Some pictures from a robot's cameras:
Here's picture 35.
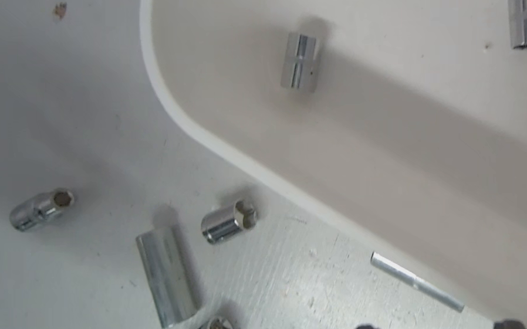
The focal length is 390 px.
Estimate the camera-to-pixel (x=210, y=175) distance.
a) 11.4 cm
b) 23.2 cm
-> b)
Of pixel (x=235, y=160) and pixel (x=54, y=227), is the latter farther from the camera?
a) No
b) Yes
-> b)
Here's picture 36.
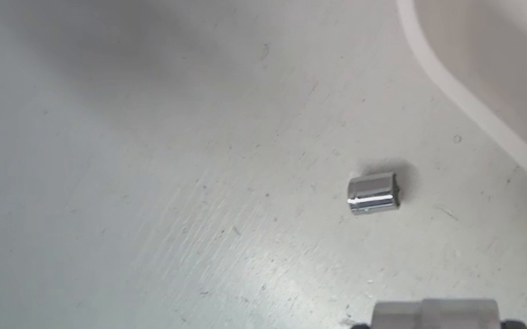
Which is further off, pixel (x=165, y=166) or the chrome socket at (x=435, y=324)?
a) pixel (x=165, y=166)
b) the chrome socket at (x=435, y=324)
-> a)
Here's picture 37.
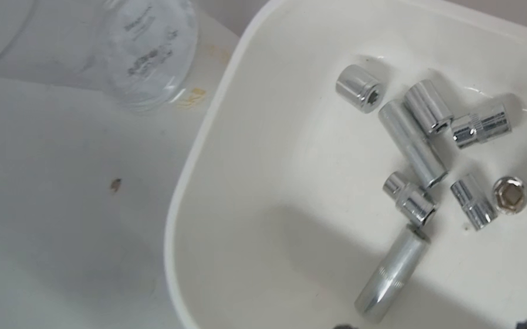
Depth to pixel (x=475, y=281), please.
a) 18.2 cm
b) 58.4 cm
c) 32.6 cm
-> a)
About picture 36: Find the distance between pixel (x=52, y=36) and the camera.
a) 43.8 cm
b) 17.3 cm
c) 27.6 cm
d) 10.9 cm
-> c)
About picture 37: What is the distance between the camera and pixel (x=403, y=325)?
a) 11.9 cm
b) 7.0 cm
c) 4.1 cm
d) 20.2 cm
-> d)
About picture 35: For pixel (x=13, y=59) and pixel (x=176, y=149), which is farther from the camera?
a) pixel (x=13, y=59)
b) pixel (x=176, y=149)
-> a)
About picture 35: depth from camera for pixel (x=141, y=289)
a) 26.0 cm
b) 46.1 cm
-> a)
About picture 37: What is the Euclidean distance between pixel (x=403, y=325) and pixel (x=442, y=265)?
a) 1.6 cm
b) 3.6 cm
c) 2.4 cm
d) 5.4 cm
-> b)
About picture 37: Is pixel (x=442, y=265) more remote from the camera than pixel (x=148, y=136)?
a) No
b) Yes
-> a)
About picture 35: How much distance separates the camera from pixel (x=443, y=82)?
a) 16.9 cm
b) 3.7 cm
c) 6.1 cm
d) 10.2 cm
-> a)
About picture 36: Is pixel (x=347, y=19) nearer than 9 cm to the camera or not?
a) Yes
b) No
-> b)
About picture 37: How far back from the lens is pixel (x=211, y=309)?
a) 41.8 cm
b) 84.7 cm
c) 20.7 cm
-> c)
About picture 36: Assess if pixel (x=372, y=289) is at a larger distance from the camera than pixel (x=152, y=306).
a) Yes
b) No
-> b)
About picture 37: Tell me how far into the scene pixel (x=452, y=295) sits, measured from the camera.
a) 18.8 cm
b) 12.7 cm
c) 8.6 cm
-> a)
